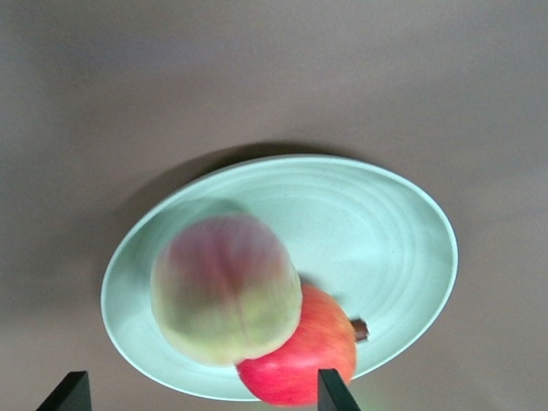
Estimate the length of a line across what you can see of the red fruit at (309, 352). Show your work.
Physical size ~ 7.2 cm
Edges: (268, 403), (343, 312)
Apparent size = sqrt((343 - 268)**2 + (403 - 312)**2) = 118 px
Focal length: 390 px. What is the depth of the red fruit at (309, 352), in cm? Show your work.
Depth = focal length * physical size / apparent size = 390 * 7.2 / 118 = 23.8 cm
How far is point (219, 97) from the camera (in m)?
0.189
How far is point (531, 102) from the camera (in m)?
0.203
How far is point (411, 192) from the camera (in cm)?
21.0
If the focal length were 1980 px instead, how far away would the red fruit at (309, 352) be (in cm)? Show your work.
Depth = focal length * physical size / apparent size = 1980 * 7.2 / 118 = 120.8 cm
